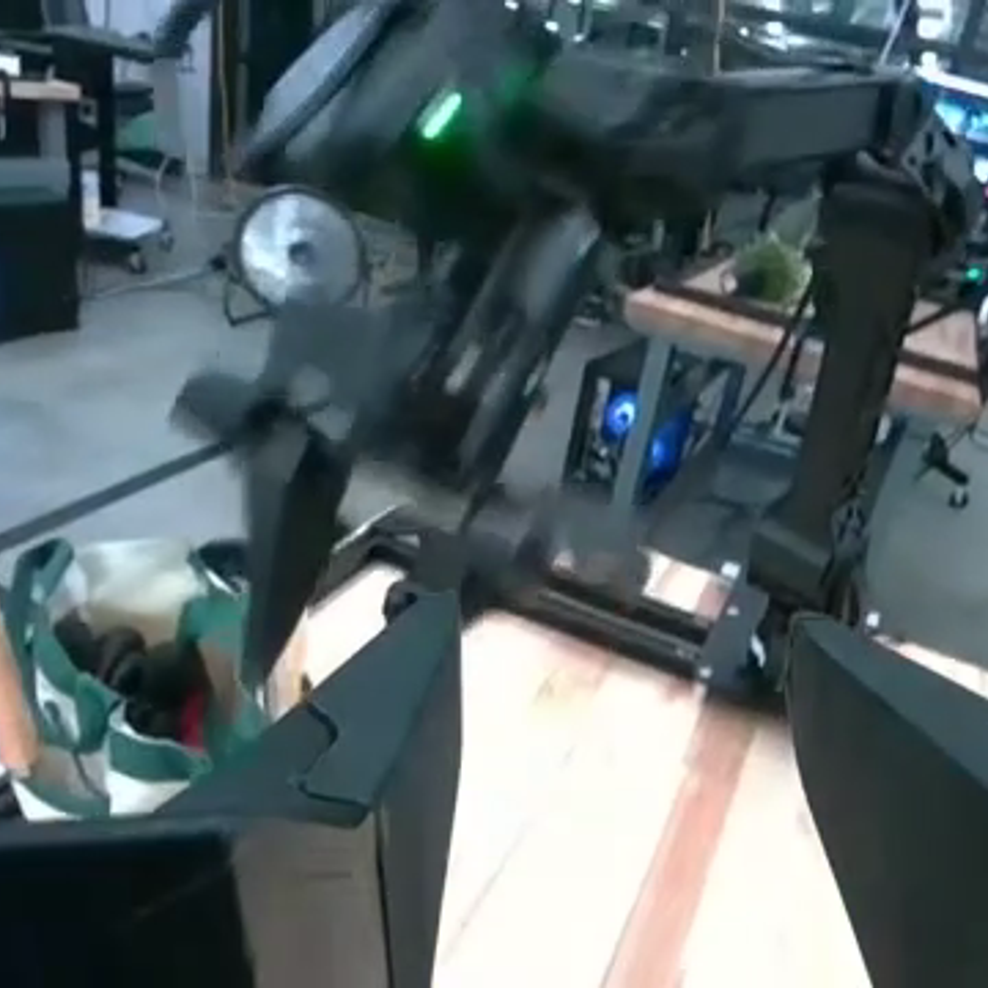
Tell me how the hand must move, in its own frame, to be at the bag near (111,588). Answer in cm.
Left by 26.0cm, then down by 14.9cm, then forward by 33.1cm
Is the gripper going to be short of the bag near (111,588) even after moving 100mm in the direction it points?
Yes
